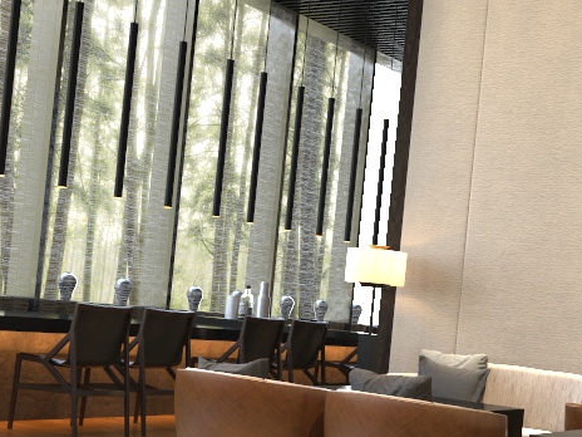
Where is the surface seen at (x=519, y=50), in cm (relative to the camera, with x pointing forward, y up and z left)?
(687, 104, -142)

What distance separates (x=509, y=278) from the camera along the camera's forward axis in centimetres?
671

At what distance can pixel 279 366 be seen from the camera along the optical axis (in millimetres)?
8395

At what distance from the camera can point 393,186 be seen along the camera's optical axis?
23.9ft

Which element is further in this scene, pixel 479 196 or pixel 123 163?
pixel 123 163

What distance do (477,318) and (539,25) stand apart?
1.84 metres

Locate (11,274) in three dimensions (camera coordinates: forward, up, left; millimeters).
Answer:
(9282, -464, 2250)

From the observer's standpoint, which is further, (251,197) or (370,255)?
(251,197)

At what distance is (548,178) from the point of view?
6.64 m

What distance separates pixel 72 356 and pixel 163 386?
1.83 m

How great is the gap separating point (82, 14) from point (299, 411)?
4.01m

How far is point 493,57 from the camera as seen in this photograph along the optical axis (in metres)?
6.97

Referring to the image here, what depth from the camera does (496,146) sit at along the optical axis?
22.6 ft

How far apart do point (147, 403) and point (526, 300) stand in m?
3.20

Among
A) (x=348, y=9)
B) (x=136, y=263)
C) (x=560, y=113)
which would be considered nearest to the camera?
(x=560, y=113)

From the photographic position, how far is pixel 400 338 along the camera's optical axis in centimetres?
713

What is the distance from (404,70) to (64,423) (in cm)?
325

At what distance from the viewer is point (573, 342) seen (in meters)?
6.41

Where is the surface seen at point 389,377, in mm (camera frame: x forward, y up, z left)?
(4467, -644, -398)

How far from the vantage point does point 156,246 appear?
10.4 m

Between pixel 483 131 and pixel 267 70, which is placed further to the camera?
pixel 267 70

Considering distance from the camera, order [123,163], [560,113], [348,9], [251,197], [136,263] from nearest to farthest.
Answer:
[560,113] < [123,163] < [251,197] < [136,263] < [348,9]

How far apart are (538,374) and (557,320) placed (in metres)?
0.37
